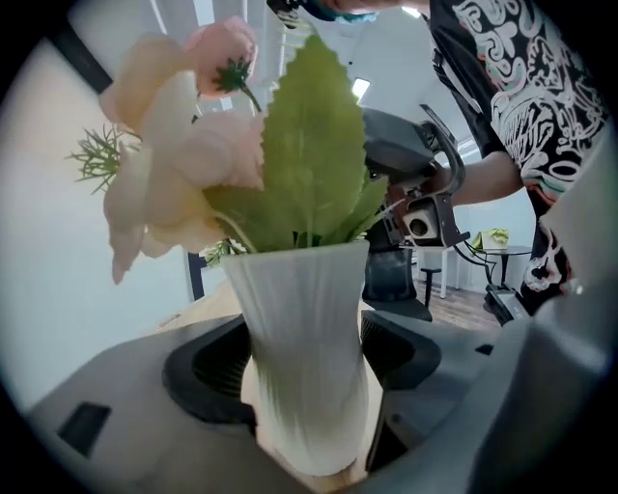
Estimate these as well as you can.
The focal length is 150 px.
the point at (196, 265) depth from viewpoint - 1.09 m
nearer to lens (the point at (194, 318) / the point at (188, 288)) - the point at (194, 318)
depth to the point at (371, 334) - 0.09 m
